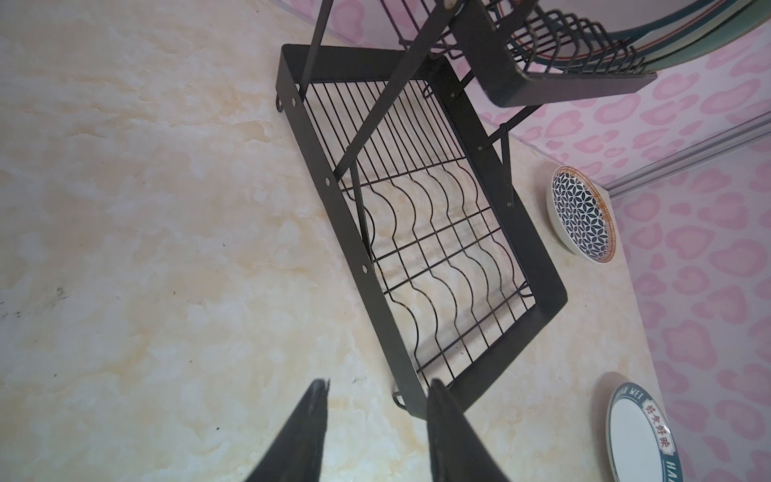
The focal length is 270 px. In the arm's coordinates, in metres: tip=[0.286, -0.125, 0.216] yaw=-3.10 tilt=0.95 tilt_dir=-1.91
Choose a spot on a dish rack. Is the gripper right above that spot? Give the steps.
Dish rack: pixel (459, 283)
Going straight down, the gripper lands at: (282, 371)
Offset right in the picture ≈ 0.232 m
Offset up in the picture ≈ 0.103 m
Picture right, in the arm's axes = (cos(yaw), sin(yaw)) = (cos(-3.10), sin(-3.10)) = (-0.999, -0.042)
Picture up, in the arm's axes = (-sin(yaw), cos(yaw)) = (0.042, -0.999)
Move = offset right × picture right + offset up × picture up = 0.232 × (-0.999, -0.042) + 0.103 × (0.042, -0.999) = (-0.227, -0.113) m
New position = tip + move = (0.286, -0.125) + (-0.227, -0.113) = (0.059, -0.238) m
Length of the move = √((-0.227)² + (-0.113)²) = 0.254 m
Lined up (within 0.02 m)? 0.254 ≥ 0.02, so no
